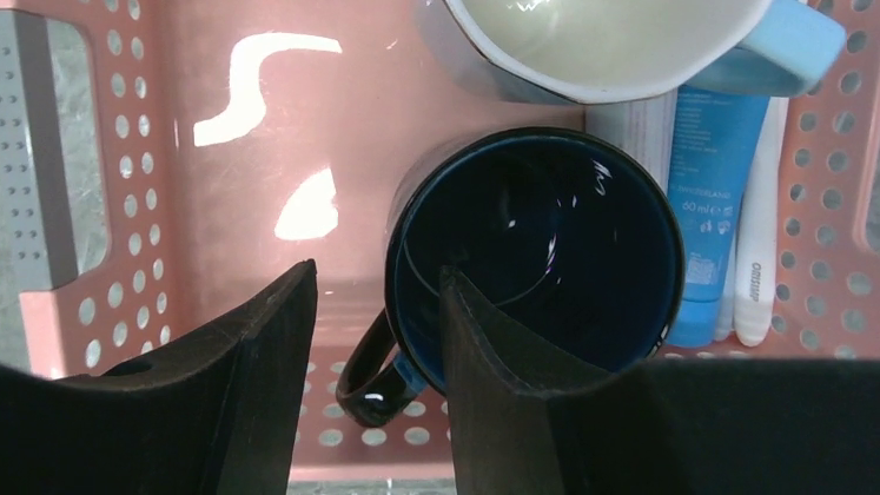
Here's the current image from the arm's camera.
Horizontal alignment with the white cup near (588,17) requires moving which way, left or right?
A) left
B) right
B) right
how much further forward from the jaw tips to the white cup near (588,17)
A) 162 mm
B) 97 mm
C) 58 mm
B) 97 mm
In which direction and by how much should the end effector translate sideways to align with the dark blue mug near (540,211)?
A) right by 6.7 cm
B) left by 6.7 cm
A) right by 6.7 cm
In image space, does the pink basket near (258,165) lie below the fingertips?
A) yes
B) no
B) no
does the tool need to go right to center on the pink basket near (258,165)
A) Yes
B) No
B) No
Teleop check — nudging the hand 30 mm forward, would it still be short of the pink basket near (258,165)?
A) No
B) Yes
B) Yes
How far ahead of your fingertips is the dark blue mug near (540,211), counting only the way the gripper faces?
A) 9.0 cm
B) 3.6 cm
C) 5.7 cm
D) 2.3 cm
C) 5.7 cm
